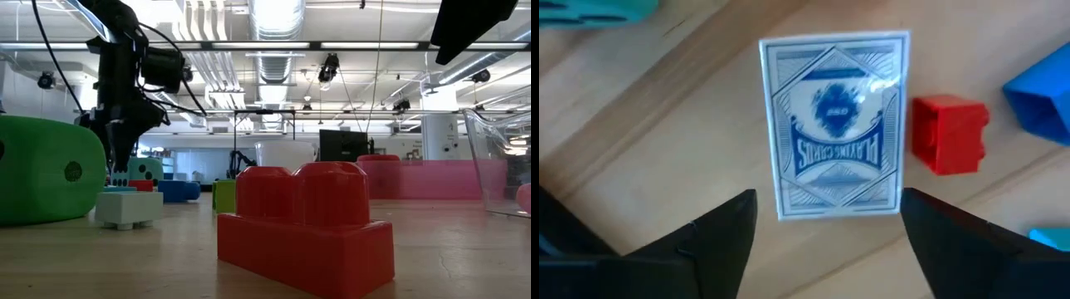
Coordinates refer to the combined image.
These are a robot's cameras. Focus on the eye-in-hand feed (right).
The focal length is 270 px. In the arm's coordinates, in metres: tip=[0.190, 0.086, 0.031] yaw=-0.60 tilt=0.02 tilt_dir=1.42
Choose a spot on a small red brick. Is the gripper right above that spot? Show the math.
Small red brick: at (949, 135)
Spot straight below the gripper: (827, 172)
Gap right in the image: about 0.052 m
Gap up in the image: about 0.023 m
Image right, in the arm's axes = (cos(yaw), sin(yaw)) = (cos(-0.60), sin(-0.60)) = (0.825, -0.565)
Image up, in the arm's axes = (-sin(yaw), cos(yaw)) = (0.565, 0.825)
Move = gap right * image right + gap up * image up = 0.052 * (0.825, -0.565) + 0.023 * (0.565, 0.825) = (0.056, -0.010) m
Target = tip + move = (0.190, 0.086) + (0.056, -0.010) = (0.246, 0.076) m
Length of the move = sqrt(0.056^2 + (-0.010)^2) = 0.057 m
Lined up (within 0.02 m)? 0.057 >= 0.02, so no
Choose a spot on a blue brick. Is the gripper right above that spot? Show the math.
Blue brick: at (1039, 98)
Spot straight below the gripper: (827, 172)
Gap right in the image: about 0.099 m
Gap up in the image: about 0.036 m
Image right, in the arm's axes = (cos(yaw), sin(yaw)) = (cos(-0.60), sin(-0.60)) = (0.825, -0.565)
Image up, in the arm's axes = (-sin(yaw), cos(yaw)) = (0.565, 0.825)
Move = gap right * image right + gap up * image up = 0.099 * (0.825, -0.565) + 0.036 * (0.565, 0.825) = (0.102, -0.026) m
Target = tip + move = (0.190, 0.086) + (0.102, -0.026) = (0.292, 0.060) m
Length of the move = sqrt(0.102^2 + (-0.026)^2) = 0.105 m
Lined up (within 0.02 m)? 0.105 >= 0.02, so no
